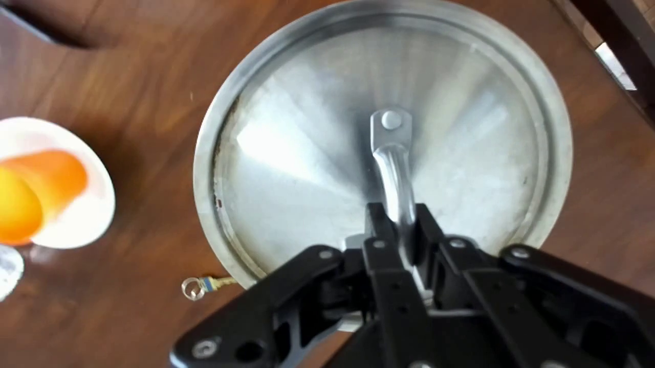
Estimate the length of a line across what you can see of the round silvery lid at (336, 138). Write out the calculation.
Real span ≈ 17.6 cm
Endpoints: (195, 158), (564, 108)
Span in the image = √((564 - 195)² + (158 - 108)²) = 372 px
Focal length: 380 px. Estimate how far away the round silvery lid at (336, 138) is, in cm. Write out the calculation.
Depth = focal length · real span / span in the image = 380 · 17.6 / 372 = 18.0 cm
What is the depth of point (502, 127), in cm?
17.5
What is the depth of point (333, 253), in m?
0.12
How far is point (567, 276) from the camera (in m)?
0.11
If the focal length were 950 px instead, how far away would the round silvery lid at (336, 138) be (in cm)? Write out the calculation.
Depth = focal length · real span / span in the image = 950 · 17.6 / 372 = 44.9 cm
